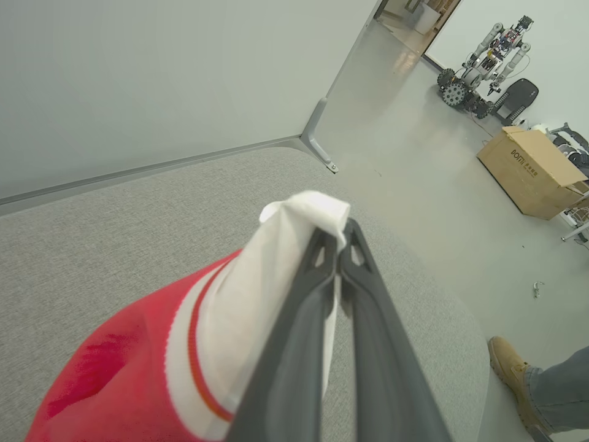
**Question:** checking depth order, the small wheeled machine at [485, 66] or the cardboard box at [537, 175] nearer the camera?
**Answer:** cardboard box

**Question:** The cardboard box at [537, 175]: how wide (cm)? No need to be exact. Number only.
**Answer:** 46

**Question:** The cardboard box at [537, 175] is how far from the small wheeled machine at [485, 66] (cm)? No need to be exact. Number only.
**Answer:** 158

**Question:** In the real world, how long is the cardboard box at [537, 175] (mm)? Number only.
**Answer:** 665

